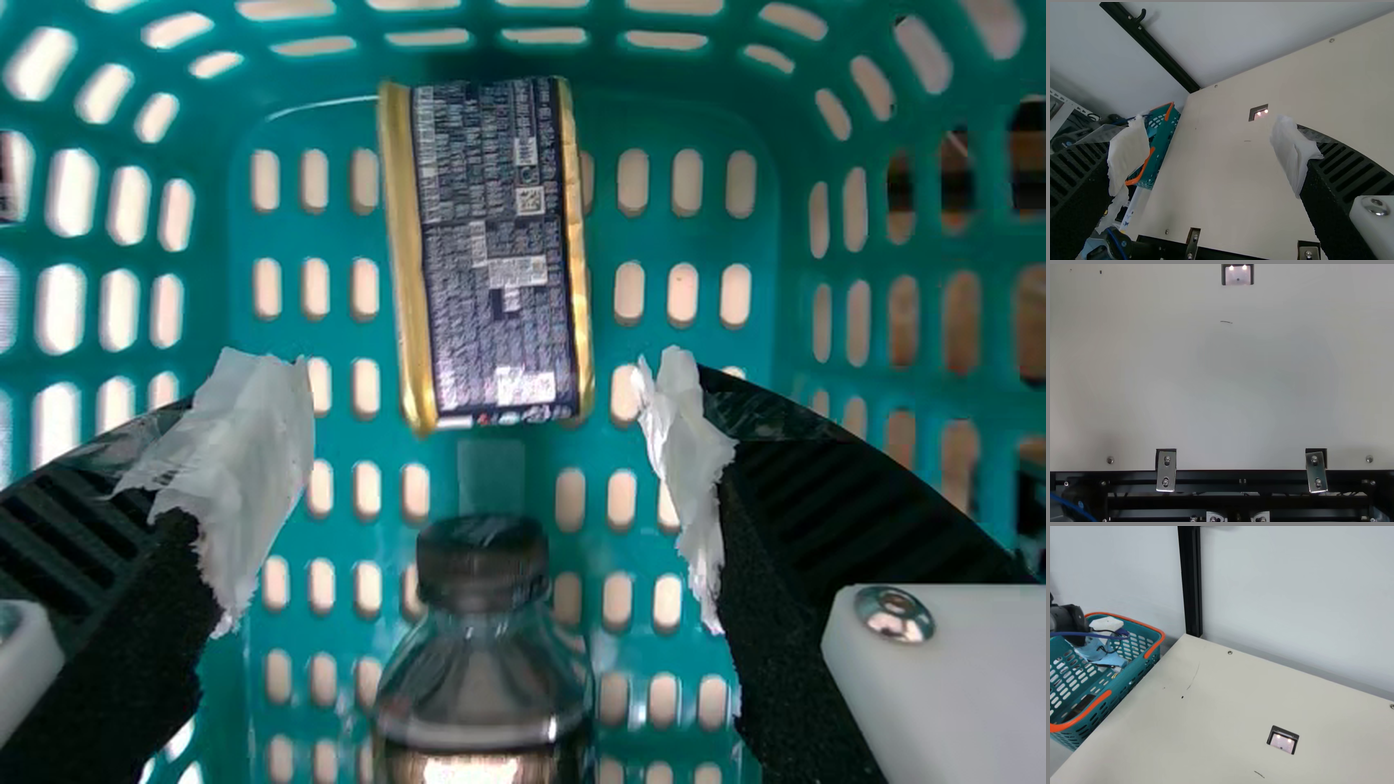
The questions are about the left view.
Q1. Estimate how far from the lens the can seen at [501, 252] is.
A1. 17.3 cm.

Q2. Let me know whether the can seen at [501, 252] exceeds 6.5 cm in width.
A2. No

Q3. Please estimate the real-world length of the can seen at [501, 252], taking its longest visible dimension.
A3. Around 9.2 cm, longest side.

